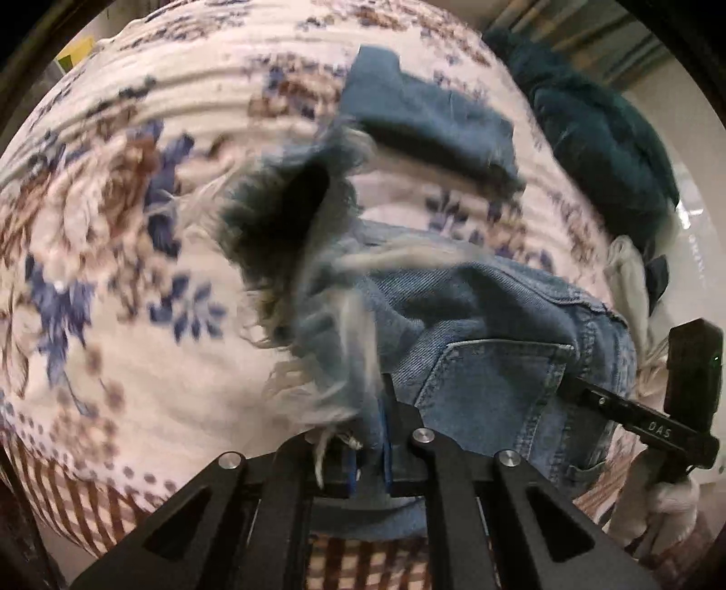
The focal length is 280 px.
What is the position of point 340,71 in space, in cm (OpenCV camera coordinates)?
(-3.7, -34.8, 30.2)

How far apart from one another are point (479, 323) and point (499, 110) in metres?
0.603

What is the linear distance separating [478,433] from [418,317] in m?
0.083

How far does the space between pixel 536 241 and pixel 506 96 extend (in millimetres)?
497

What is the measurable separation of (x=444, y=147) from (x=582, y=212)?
0.497 metres

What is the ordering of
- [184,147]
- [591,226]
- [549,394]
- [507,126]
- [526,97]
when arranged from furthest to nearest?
[526,97] > [591,226] > [507,126] > [184,147] > [549,394]

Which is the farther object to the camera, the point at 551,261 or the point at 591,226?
the point at 591,226

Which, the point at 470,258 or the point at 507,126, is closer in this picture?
the point at 470,258

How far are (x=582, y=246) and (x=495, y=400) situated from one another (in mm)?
518

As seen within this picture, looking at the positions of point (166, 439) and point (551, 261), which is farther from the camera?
point (551, 261)

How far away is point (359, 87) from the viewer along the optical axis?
0.264 metres

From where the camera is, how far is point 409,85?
317mm

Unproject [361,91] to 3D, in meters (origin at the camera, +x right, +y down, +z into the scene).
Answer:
(-0.004, -0.257, 0.261)

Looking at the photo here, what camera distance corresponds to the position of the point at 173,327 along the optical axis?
173mm

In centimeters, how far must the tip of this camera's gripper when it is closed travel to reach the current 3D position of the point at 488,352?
7.9

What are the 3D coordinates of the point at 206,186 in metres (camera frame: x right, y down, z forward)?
(-0.143, -0.108, 0.203)

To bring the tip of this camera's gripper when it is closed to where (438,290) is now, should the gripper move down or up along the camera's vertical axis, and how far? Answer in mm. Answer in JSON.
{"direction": "up", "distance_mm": 44}

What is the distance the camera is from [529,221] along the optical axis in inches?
14.85

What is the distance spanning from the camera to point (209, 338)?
18.2 centimetres

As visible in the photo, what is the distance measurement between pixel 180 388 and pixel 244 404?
51mm

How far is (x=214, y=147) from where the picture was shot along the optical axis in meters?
0.213

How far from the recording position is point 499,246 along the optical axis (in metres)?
0.328

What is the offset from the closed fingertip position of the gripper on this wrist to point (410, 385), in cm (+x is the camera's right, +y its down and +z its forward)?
(2.4, 0.6, 0.9)

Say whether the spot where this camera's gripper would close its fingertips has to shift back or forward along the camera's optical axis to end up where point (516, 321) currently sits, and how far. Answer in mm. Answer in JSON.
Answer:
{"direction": "forward", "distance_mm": 33}

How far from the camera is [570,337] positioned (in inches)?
6.76

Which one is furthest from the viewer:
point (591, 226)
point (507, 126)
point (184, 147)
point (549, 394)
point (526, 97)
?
point (526, 97)

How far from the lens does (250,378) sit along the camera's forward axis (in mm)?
188
